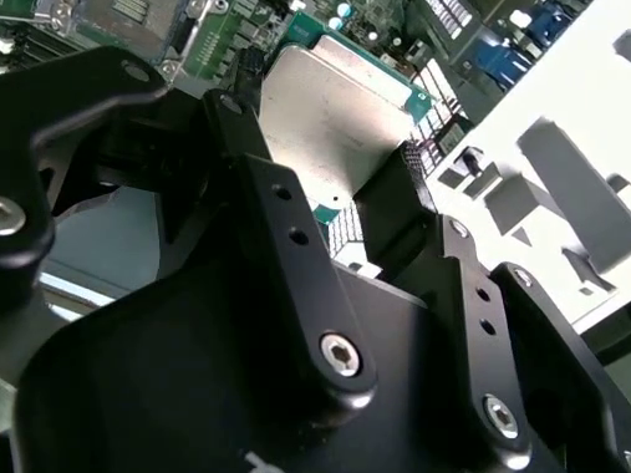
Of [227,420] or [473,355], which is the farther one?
[473,355]

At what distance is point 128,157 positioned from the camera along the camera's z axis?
107mm

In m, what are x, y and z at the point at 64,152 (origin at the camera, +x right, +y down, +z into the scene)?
(-0.046, -0.015, 0.087)

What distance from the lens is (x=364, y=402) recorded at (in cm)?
6.7

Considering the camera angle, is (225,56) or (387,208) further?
(225,56)

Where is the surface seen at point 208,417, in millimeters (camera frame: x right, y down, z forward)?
(-13, 23, 61)

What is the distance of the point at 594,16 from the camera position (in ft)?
0.54

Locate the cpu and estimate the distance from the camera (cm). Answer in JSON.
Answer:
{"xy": [345, 117], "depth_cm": 15.0}

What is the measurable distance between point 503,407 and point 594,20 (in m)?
0.14

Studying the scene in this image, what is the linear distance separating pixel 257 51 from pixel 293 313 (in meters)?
0.10

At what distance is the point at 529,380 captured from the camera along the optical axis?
0.376ft

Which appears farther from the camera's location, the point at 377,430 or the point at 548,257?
the point at 548,257

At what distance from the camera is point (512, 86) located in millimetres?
180

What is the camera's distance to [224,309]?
0.07 metres

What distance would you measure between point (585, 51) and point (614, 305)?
411 millimetres

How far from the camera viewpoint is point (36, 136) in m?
0.08

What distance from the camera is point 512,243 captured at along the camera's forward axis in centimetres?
44.2

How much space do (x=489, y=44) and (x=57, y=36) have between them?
0.26 m
